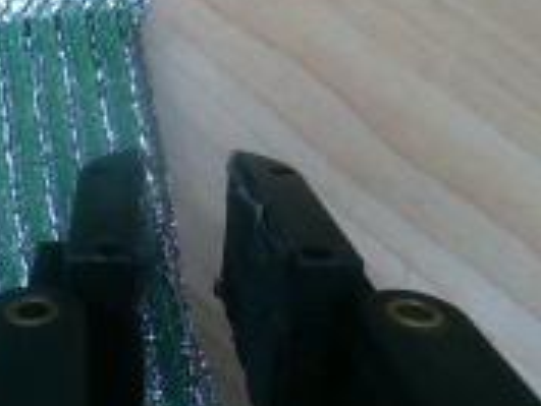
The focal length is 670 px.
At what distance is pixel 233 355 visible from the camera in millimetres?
115

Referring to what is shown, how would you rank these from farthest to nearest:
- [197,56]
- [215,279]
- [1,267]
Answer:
[197,56] > [215,279] > [1,267]

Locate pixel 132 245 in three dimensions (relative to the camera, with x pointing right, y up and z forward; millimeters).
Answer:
(-16, -5, 75)

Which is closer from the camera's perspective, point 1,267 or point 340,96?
point 1,267

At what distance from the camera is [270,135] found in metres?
0.145

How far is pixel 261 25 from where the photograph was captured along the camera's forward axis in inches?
6.05

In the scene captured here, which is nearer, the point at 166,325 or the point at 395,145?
the point at 166,325

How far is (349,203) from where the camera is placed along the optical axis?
14.5 centimetres

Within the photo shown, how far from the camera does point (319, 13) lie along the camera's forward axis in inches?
6.23

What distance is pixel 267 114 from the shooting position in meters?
0.147

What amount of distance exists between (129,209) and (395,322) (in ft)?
0.111

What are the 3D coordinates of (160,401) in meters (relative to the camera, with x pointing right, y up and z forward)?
(-0.016, -0.030, 0.099)

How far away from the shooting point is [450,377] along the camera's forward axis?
66 millimetres

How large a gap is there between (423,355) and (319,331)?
13 millimetres

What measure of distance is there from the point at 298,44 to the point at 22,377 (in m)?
0.113

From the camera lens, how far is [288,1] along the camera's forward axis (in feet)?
0.516

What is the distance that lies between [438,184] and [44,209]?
8.3 cm

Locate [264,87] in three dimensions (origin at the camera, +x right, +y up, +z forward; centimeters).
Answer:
(-0.2, 2.5, 14.9)

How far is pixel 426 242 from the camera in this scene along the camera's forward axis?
0.146 meters

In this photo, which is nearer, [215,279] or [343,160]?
[215,279]

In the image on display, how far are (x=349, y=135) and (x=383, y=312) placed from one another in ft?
0.259

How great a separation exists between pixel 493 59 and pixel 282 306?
109mm

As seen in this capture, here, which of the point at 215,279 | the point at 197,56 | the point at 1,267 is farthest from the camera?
the point at 197,56
